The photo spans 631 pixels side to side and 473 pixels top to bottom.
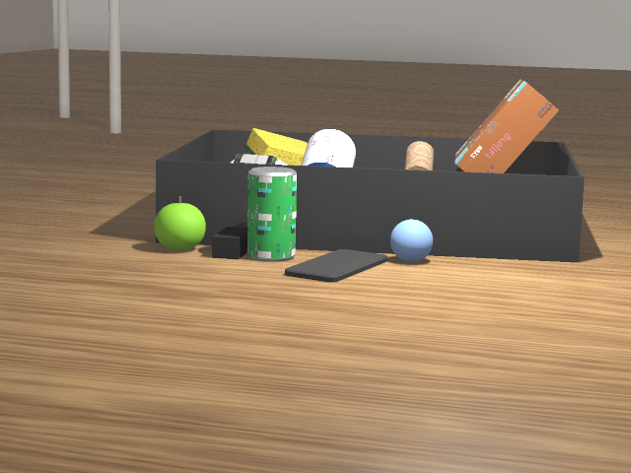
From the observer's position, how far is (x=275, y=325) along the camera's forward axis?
1389 millimetres

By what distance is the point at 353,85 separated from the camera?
15.690ft

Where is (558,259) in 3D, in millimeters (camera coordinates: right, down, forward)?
(338, 32, 1748)

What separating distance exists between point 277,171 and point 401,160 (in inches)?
19.54

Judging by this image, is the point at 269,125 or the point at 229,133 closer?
the point at 229,133

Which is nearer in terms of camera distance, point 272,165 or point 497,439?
point 497,439

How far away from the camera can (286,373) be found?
121.8 cm

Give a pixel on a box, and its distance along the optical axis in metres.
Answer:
(506, 131), 1.864 metres

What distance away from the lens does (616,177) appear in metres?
2.551

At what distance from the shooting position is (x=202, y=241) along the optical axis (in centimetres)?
180.6

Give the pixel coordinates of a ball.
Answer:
(411, 240)

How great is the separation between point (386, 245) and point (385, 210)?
5.1 centimetres

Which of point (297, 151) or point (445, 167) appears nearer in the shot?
point (297, 151)

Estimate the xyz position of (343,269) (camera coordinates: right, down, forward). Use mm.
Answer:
(36, 43, 1634)

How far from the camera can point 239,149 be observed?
2.177m

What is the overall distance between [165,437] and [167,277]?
57.8 centimetres

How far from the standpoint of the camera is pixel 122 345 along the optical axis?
51.22 inches

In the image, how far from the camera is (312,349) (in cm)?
130.2

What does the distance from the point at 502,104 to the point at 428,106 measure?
2.044 meters
